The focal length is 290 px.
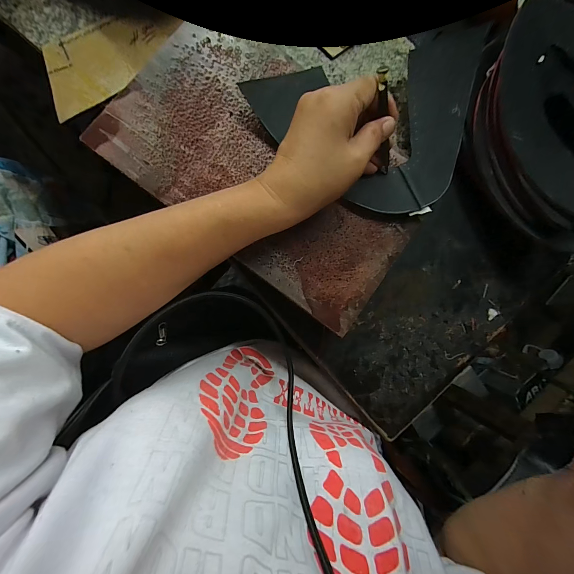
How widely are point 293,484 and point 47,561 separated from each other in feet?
0.456

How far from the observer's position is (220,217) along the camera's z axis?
0.202 metres

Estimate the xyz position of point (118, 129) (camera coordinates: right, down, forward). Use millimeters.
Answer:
(-143, -134, 246)

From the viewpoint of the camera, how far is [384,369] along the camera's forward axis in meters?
0.307

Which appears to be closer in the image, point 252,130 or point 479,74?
point 252,130

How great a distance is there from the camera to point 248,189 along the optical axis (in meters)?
0.209

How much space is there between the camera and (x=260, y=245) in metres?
0.259

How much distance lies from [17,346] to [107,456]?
79mm

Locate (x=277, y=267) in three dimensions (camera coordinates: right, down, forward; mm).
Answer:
(-8, -18, 260)

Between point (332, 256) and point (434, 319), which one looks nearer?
point (332, 256)

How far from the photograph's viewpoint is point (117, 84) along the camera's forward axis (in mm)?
264

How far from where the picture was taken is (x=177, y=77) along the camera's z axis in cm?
25.5

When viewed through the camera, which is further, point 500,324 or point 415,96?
point 500,324

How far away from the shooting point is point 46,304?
179 mm

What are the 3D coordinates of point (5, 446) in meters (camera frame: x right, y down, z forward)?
(-0.131, 0.074, 0.136)

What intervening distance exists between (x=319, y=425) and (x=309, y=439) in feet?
0.072

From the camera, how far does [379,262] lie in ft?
0.897

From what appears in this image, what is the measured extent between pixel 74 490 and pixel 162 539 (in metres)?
0.046

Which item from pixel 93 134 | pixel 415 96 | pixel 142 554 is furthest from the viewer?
pixel 415 96

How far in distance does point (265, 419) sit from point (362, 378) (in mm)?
112

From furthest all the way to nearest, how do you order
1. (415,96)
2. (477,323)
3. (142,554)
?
1. (477,323)
2. (415,96)
3. (142,554)

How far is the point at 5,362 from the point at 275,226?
0.176 m

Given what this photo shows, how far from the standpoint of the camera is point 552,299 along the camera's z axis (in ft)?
3.073
